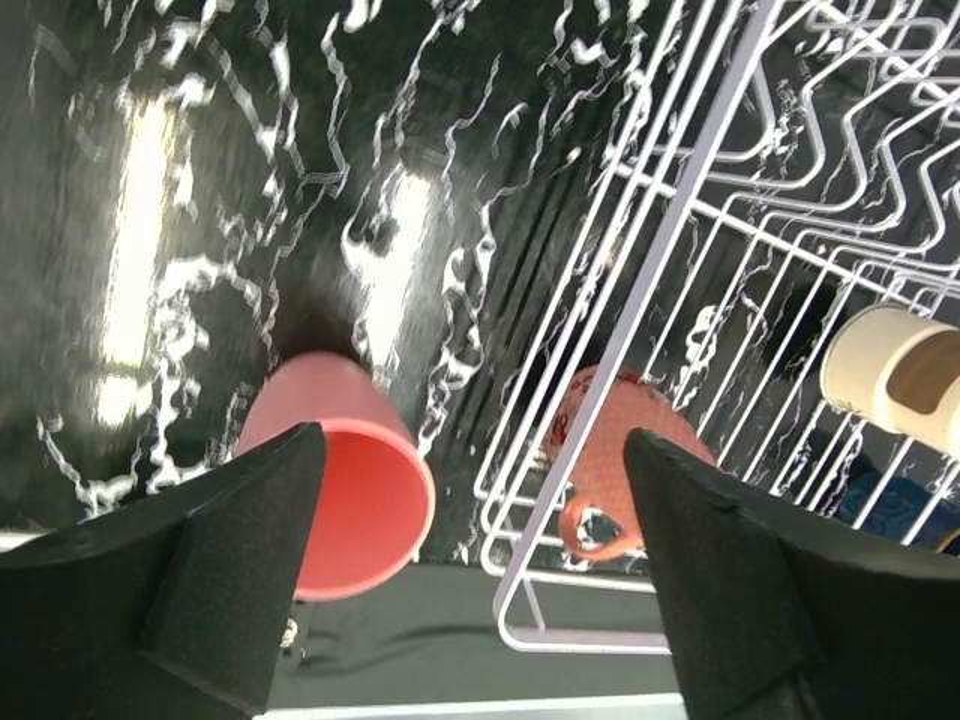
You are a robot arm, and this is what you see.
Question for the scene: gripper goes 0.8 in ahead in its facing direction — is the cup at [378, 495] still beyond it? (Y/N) Y
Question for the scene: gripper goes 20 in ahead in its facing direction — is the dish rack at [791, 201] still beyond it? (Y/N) N
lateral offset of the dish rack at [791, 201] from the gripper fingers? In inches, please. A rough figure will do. Right 7 in
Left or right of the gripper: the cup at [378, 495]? Left
